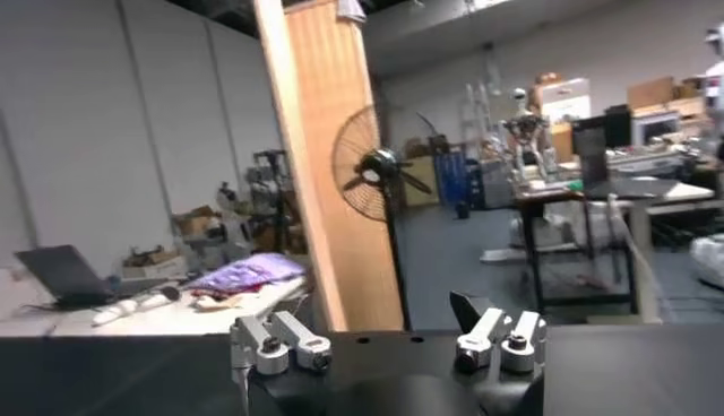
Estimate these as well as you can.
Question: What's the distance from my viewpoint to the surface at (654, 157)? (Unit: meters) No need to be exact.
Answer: 2.9 m.

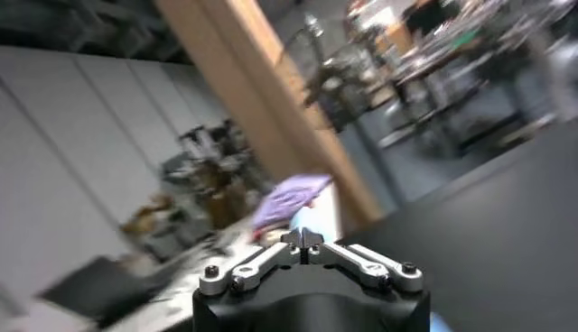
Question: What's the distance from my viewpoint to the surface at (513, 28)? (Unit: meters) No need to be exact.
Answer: 1.3 m.

